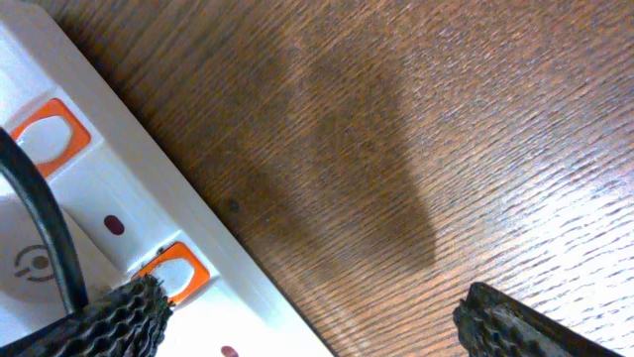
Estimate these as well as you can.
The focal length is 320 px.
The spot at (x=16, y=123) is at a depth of nine centimetres.
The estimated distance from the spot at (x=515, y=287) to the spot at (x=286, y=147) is nine centimetres.
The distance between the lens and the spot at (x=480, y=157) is ten centimetres.
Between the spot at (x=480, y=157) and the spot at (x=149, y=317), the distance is eleven centimetres.
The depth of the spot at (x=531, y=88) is nine centimetres.
